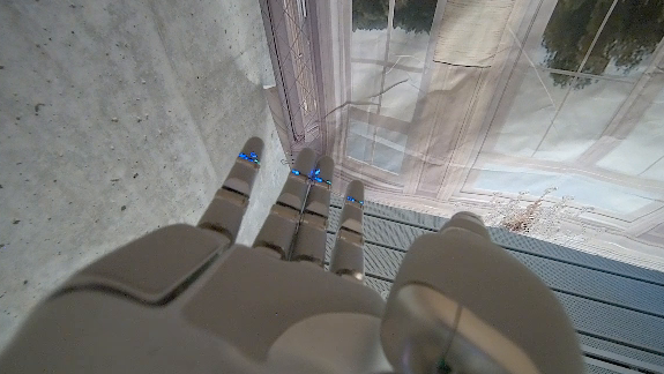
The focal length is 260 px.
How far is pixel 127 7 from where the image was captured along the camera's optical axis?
0.418m

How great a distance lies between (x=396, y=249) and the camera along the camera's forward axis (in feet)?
4.849

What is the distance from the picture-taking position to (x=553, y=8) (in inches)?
17.08

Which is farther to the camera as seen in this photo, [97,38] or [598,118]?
[598,118]

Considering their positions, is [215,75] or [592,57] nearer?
[592,57]

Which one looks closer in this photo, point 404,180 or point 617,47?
point 617,47

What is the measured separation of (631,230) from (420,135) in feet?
1.856

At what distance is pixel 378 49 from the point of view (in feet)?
1.924

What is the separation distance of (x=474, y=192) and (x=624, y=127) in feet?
0.933

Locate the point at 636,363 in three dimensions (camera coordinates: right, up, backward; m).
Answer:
(1.482, -0.791, -1.164)

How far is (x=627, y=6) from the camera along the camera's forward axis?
1.307 feet

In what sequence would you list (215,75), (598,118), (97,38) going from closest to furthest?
(97,38) → (598,118) → (215,75)

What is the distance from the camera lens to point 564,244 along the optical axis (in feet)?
2.354

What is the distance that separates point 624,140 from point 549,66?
7.44 inches

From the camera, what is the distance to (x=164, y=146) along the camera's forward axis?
0.524m

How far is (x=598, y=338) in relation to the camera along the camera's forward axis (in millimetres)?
1227

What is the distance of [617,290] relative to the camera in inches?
52.96

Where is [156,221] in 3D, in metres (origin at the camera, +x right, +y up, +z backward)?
(-0.360, -0.066, -0.536)

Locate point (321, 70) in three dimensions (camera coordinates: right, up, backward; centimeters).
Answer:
(-2.4, 26.5, -65.8)

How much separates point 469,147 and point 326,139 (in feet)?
1.305

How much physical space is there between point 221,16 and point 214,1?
3.1cm

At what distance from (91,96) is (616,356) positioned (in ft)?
6.938

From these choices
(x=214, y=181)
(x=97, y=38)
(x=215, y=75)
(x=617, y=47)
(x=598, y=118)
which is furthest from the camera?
(x=214, y=181)
